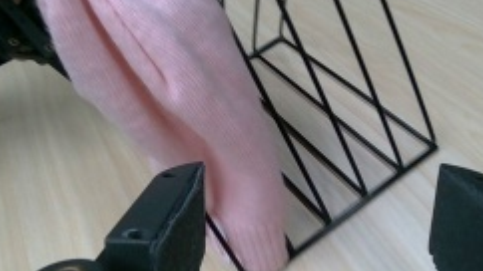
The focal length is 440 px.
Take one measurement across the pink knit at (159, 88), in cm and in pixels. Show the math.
True span ≈ 6.5 cm
Edge pixels: (107, 115), (235, 51)
Apparent span = √((235 − 107)² + (115 − 51)²) = 143 px
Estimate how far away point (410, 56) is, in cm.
37.0
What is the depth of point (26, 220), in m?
0.338
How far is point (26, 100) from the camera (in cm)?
43.8
